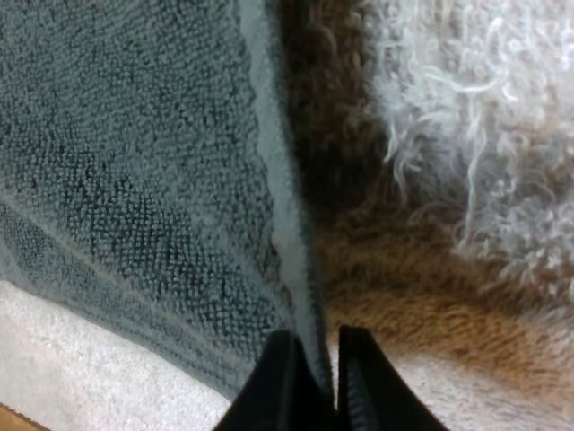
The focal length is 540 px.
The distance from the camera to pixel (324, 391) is 3.5 inches.
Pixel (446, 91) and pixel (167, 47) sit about 2.5 inches from each other.
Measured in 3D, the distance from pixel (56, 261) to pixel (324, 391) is 5.9 inches.
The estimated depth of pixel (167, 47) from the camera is 5.0 inches.
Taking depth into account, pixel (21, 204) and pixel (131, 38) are 3.3 inches apart.
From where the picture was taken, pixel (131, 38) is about 5.2 inches away.
